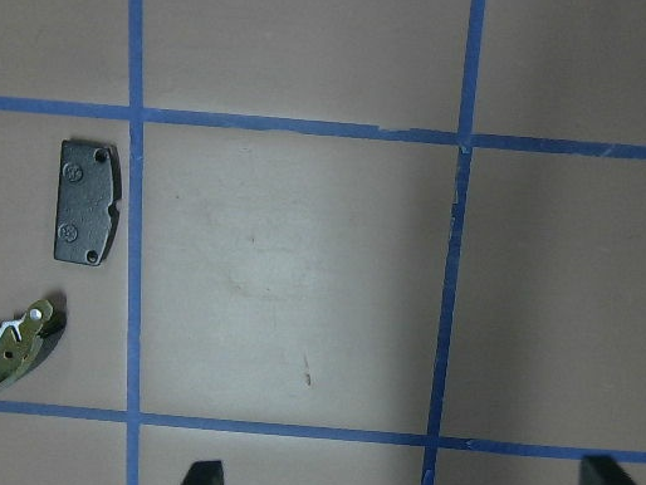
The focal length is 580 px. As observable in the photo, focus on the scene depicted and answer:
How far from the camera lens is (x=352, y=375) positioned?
0.455 meters

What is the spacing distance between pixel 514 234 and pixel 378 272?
10.5 cm

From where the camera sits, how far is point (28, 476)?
49.1cm

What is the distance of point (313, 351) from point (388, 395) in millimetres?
70

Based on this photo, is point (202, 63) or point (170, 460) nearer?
point (202, 63)

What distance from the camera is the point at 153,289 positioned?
0.454 metres

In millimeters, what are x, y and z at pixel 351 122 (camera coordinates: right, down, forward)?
(21, -87, 423)

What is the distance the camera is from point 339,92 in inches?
16.52

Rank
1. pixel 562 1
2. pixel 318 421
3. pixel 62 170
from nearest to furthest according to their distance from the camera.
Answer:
pixel 562 1 < pixel 62 170 < pixel 318 421

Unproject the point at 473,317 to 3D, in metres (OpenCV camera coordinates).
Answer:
(0.115, 0.058, 0.440)

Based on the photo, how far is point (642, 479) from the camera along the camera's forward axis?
453mm

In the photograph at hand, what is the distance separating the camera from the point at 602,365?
439 millimetres

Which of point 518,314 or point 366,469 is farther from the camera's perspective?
point 366,469

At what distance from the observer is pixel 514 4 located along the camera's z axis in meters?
0.401

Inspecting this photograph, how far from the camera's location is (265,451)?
471 millimetres

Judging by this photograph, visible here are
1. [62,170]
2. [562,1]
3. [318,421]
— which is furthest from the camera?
[318,421]

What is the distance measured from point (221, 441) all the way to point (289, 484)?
0.066 meters

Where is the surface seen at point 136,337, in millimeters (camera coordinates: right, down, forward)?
(-146, 75, 462)

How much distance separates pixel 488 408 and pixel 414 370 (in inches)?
2.67

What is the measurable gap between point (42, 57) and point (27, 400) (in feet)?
0.876

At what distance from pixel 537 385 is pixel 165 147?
337 millimetres

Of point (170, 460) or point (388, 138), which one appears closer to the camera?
point (388, 138)

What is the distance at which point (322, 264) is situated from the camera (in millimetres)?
442
